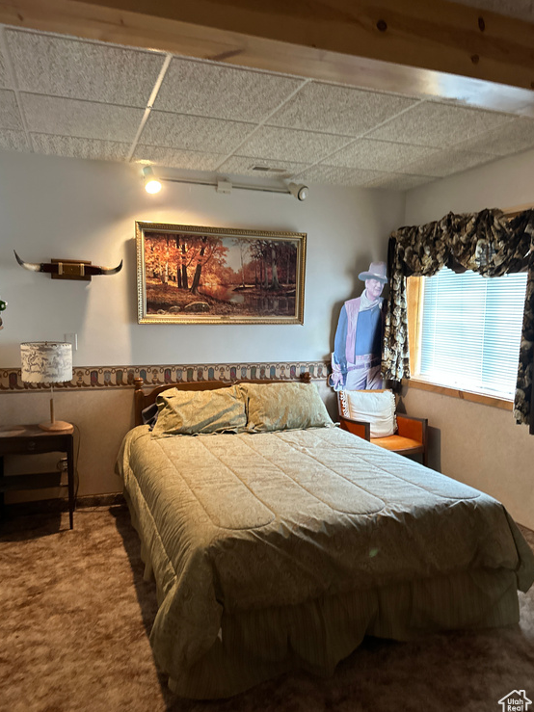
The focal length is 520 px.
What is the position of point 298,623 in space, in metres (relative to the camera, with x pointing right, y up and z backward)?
(0.13, -1.09, -2.11)

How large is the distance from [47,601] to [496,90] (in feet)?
10.1

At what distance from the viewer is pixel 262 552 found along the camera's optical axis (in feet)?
6.84

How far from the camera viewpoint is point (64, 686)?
2.02 metres

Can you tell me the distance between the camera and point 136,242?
382cm

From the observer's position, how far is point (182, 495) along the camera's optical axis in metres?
2.48

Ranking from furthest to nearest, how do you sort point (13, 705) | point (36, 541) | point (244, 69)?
point (36, 541) → point (244, 69) → point (13, 705)

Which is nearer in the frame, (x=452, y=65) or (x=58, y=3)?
(x=58, y=3)

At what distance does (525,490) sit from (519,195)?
1938mm

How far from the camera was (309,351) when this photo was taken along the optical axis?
4433 mm

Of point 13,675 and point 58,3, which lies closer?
point 58,3

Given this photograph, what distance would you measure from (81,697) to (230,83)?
2.63m

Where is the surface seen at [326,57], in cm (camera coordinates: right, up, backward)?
(20, 101, -177)

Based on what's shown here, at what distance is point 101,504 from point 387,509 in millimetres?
2360

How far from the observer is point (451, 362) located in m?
4.21

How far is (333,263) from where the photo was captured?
445 cm

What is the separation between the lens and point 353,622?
86.4 inches

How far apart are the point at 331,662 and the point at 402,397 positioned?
2858 mm

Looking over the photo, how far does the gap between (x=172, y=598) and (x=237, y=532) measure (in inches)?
13.8

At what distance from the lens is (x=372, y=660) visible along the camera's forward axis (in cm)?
220

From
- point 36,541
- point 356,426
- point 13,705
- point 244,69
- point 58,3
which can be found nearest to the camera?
point 58,3

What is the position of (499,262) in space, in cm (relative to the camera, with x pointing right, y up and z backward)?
(152, 61, -343)

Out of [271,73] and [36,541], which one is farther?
[36,541]
